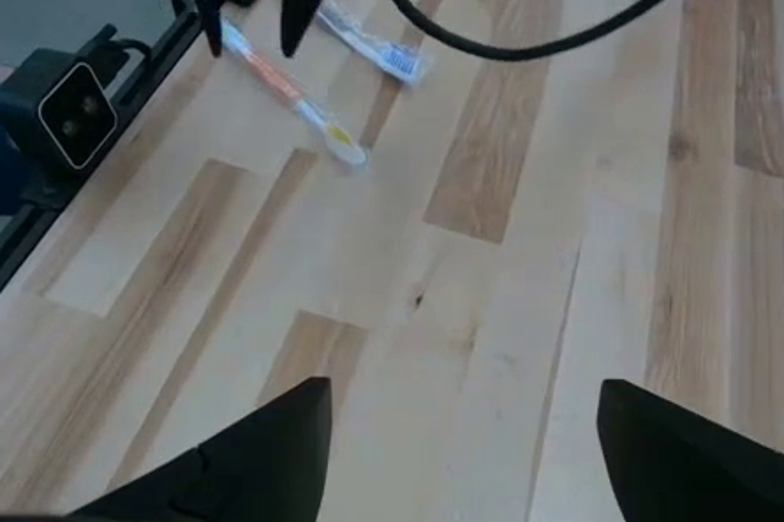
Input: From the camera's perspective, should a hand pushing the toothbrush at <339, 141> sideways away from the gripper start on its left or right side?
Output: right
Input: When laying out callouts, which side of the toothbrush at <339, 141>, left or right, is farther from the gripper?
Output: left
